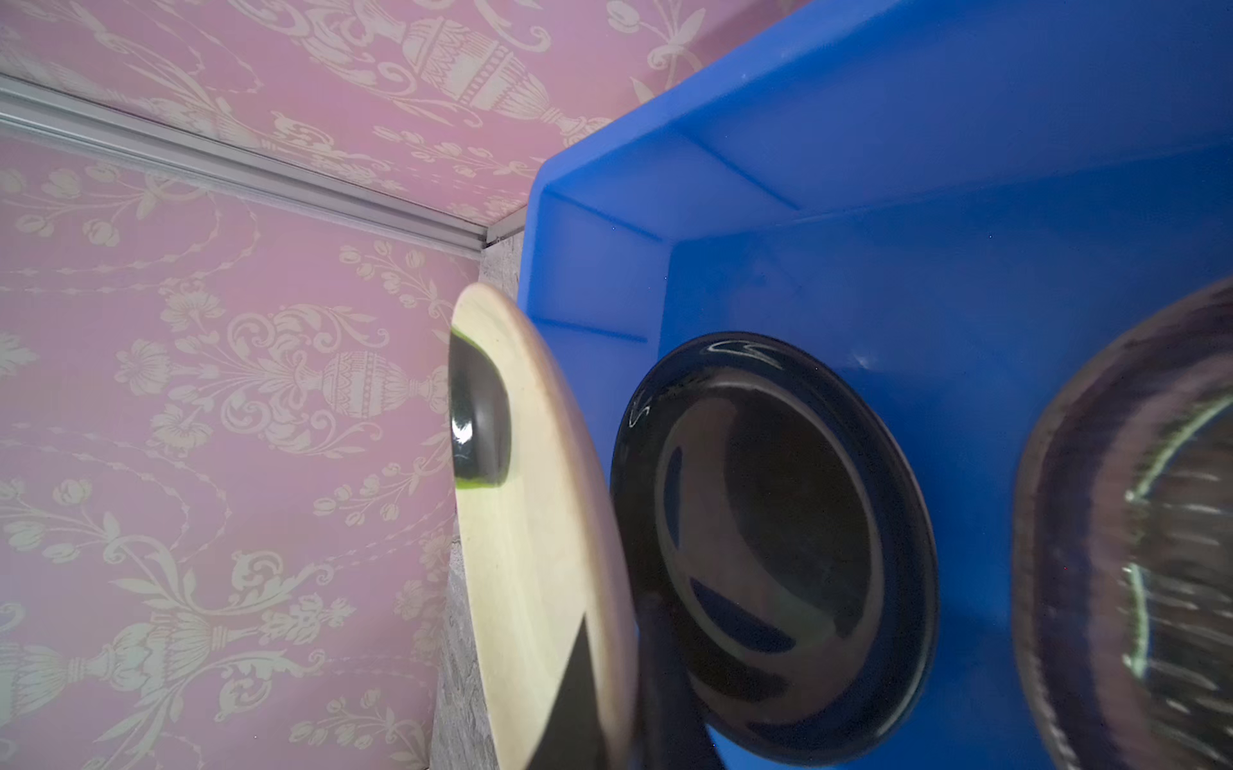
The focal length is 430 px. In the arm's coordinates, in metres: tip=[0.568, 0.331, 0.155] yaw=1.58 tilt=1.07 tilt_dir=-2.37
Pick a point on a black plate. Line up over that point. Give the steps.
Black plate: pixel (824, 538)
Spot straight below the gripper: (839, 570)
Gap right in the image ≈ -0.004 m
Gap up in the image ≈ 0.010 m
Image right, in the arm's axes = (cos(yaw), sin(yaw)) = (cos(1.58), sin(1.58)) = (-0.009, 1.000)
Image up, in the arm's axes = (-sin(yaw), cos(yaw)) = (-1.000, -0.009)
Move = gap right × image right + gap up × image up = -0.004 × (-0.009, 1.000) + 0.010 × (-1.000, -0.009) = (-0.010, -0.004) m
Goal = tip + move = (0.568, 0.331) + (-0.010, -0.004) = (0.558, 0.327) m
Distance to move = √((-0.010)² + (-0.004)²) = 0.011 m
Lined up to begin with (within 0.02 m)? 0.011 < 0.02, so yes
